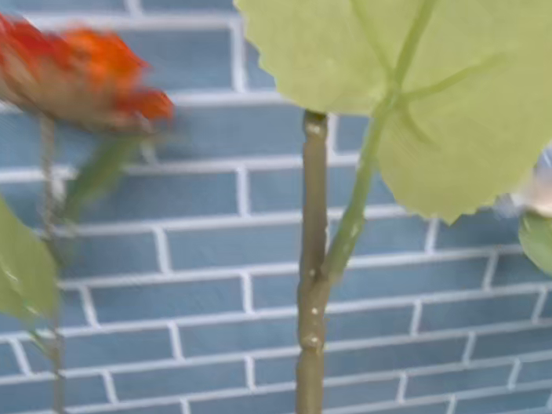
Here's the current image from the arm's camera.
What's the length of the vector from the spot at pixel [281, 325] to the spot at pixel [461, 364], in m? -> ~0.196 meters.
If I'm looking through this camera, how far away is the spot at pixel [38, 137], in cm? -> ~37.1 centimeters.
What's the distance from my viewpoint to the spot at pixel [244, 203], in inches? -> ~15.9 inches.
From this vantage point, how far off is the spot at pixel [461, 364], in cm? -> ~50.0 centimeters.
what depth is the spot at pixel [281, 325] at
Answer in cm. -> ~44.6 centimeters.
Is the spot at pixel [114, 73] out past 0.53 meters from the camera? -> No.
